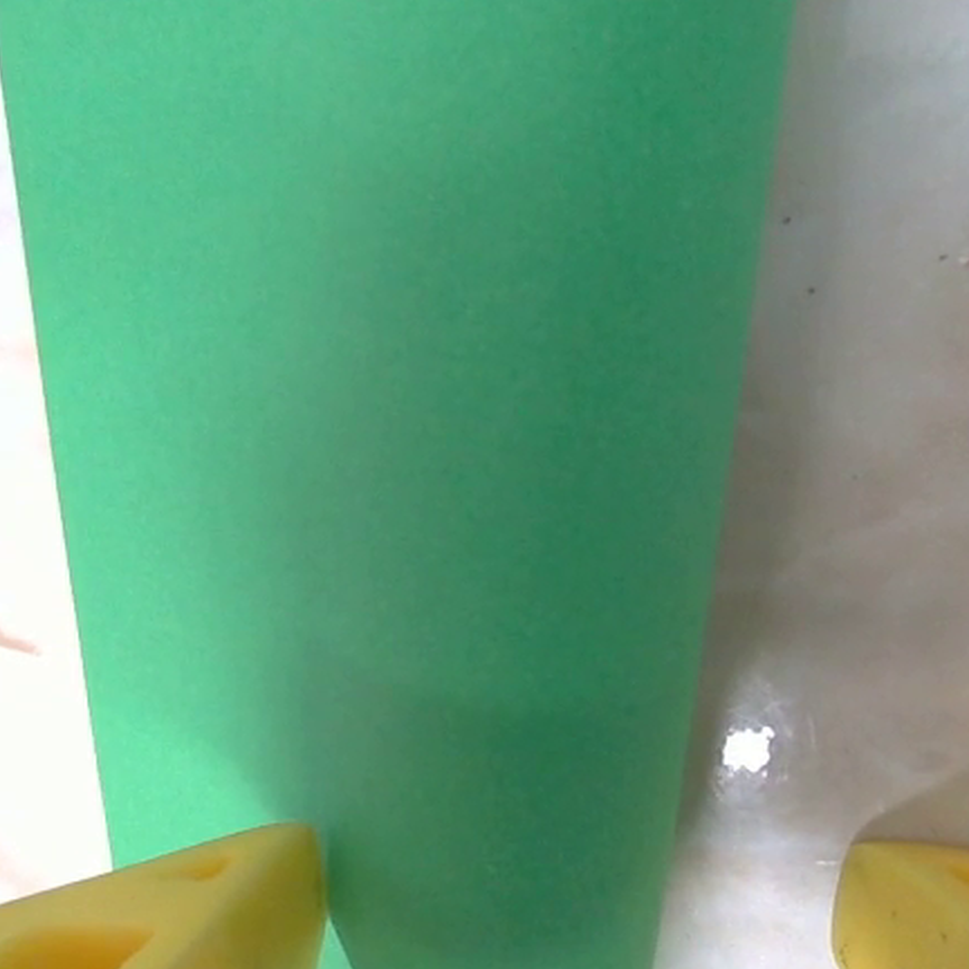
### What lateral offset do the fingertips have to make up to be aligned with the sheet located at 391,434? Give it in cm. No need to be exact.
left 2

